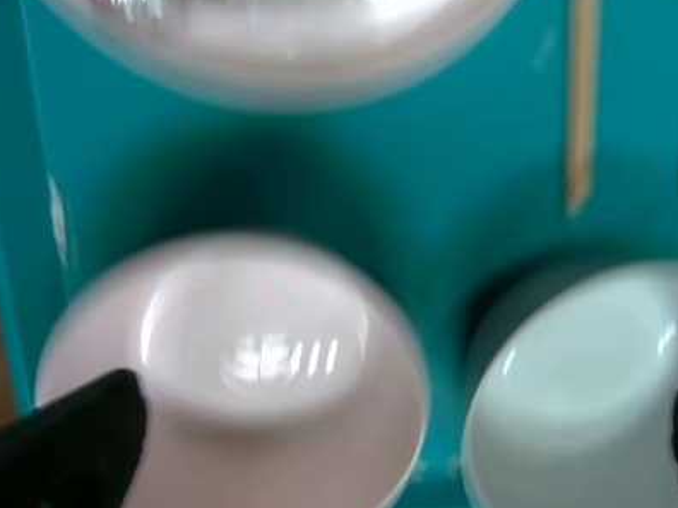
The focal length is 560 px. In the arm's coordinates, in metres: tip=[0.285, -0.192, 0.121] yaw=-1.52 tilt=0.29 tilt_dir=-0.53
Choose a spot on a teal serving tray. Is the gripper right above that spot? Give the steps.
Teal serving tray: pixel (413, 180)
Where the gripper would land: (356, 223)
Offset right in the image ≈ 0.022 m
Offset up in the image ≈ 0.017 m
Image right, in the arm's axes = (cos(yaw), sin(yaw)) = (cos(-1.52), sin(-1.52)) = (0.051, -0.999)
Image up, in the arm's axes = (-sin(yaw), cos(yaw)) = (0.999, 0.051)
Move = offset right * image right + offset up * image up = 0.022 * (0.051, -0.999) + 0.017 * (0.999, 0.051) = (0.018, -0.021) m
New position = tip + move = (0.285, -0.192) + (0.018, -0.021) = (0.303, -0.213) m
Distance to move = sqrt(0.018^2 + (-0.021)^2) = 0.028 m
Lined up (within 0.02 m)? 0.028 >= 0.02, so no
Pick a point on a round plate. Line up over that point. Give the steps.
Round plate: pixel (310, 59)
Where the gripper would land: (356, 223)
Offset right in the image ≈ -0.016 m
Offset up in the image ≈ 0.062 m
Image right, in the arm's axes = (cos(yaw), sin(yaw)) = (cos(-1.52), sin(-1.52)) = (0.051, -0.999)
Image up, in the arm's axes = (-sin(yaw), cos(yaw)) = (0.999, 0.051)
Move = offset right * image right + offset up * image up = -0.016 * (0.051, -0.999) + 0.062 * (0.999, 0.051) = (0.061, 0.019) m
New position = tip + move = (0.285, -0.192) + (0.061, 0.019) = (0.346, -0.173) m
Distance to move = sqrt(0.061^2 + 0.019^2) = 0.064 m
Already lined up (within 0.02 m)? 0.064 >= 0.02, so no
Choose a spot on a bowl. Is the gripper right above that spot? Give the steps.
Bowl: pixel (584, 358)
Where the gripper would land: (356, 223)
Offset right in the image ≈ 0.097 m
Offset up in the image ≈ -0.062 m
Image right, in the arm's axes = (cos(yaw), sin(yaw)) = (cos(-1.52), sin(-1.52)) = (0.051, -0.999)
Image up, in the arm's axes = (-sin(yaw), cos(yaw)) = (0.999, 0.051)
Move = offset right * image right + offset up * image up = 0.097 * (0.051, -0.999) + (-0.062) * (0.999, 0.051) = (-0.057, -0.100) m
New position = tip + move = (0.285, -0.192) + (-0.057, -0.100) = (0.228, -0.292) m
Distance to move = sqrt((-0.057)^2 + (-0.100)^2) = 0.115 m
Lined up (within 0.02 m)? 0.115 >= 0.02, so no
